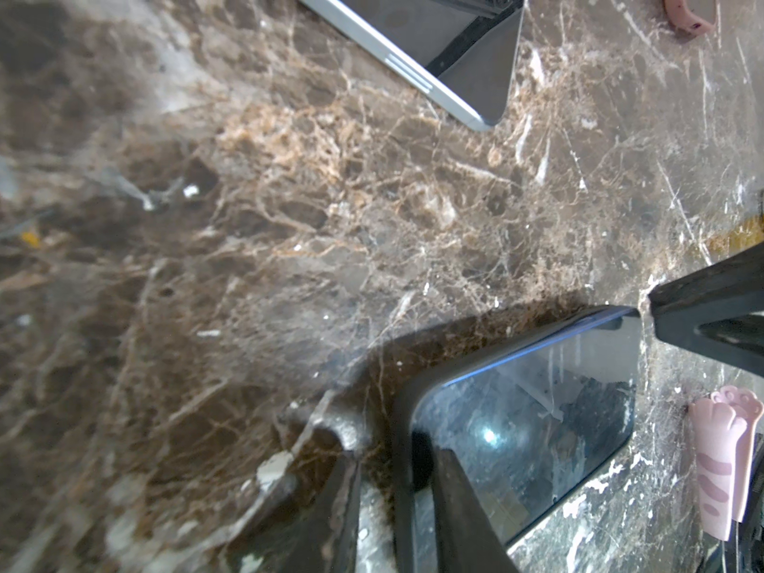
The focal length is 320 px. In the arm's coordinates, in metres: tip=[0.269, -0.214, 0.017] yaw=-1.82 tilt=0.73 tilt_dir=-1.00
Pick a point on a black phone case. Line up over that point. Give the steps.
Black phone case: at (402, 447)
Where the gripper would land: (393, 471)
Offset right in the picture ~ 0.002 m
Offset up in the picture ~ 0.007 m
Picture right, in the arm's axes = (cos(yaw), sin(yaw)) = (cos(-1.82), sin(-1.82)) = (-0.247, -0.969)
Picture up, in the arm's axes = (-sin(yaw), cos(yaw)) = (0.969, -0.247)
Move = offset right * picture right + offset up * picture up = 0.002 * (-0.247, -0.969) + 0.007 * (0.969, -0.247) = (0.006, -0.004) m
Goal = tip + move = (0.269, -0.214) + (0.006, -0.004) = (0.275, -0.218) m
Distance to move = sqrt(0.006**2 + (-0.004)**2) = 0.007 m
Already lined up (within 0.02 m)? 0.007 < 0.02, so yes
